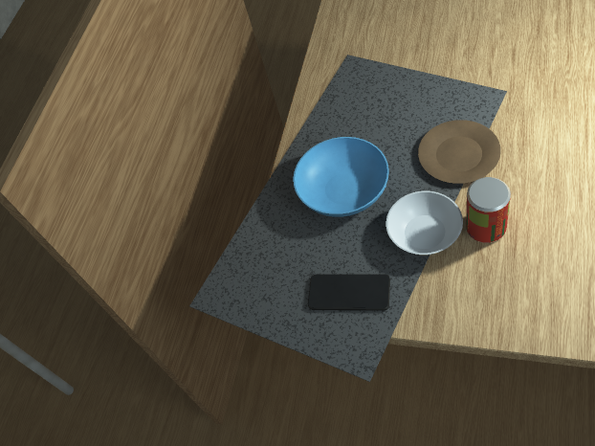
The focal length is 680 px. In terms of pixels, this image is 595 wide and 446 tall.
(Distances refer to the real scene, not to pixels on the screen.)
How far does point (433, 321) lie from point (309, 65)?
27.82 inches

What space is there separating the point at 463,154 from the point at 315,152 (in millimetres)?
298

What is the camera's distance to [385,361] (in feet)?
6.316

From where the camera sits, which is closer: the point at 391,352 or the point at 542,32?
the point at 542,32

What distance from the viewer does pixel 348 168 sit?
138.7 cm

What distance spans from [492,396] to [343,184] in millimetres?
826

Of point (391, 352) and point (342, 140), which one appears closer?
point (342, 140)

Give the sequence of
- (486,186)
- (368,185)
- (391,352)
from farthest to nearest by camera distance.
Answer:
(391,352)
(368,185)
(486,186)

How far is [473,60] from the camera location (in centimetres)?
149.6

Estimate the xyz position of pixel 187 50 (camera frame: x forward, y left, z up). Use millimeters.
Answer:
(1545, 245, 387)

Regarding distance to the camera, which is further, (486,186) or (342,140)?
(342,140)

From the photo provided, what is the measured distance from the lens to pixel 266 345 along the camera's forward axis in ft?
6.649

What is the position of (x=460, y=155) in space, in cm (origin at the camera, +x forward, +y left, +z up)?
(135.3, -32.6, 13.5)

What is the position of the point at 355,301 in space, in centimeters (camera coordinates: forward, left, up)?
(121.4, -10.4, -14.2)

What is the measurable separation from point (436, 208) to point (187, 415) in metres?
1.060

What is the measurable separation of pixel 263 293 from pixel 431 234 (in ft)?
1.095

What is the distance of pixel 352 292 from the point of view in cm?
122.6

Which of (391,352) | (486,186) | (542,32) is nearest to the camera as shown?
(486,186)

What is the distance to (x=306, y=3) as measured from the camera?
9.367 ft

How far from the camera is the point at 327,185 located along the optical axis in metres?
1.376

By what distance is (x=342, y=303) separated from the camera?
3.993 ft

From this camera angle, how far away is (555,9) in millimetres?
1535

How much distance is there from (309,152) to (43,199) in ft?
1.711
